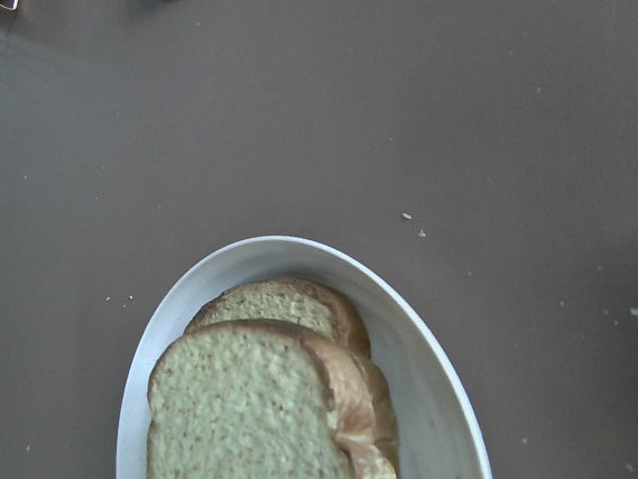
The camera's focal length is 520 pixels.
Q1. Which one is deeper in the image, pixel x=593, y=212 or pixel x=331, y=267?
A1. pixel x=331, y=267

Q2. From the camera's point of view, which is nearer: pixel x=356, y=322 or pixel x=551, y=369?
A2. pixel x=551, y=369

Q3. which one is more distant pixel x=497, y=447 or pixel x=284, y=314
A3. pixel x=284, y=314

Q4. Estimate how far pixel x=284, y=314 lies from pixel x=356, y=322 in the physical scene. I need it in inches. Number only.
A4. 1.3

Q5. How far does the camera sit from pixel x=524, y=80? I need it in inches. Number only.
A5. 7.5

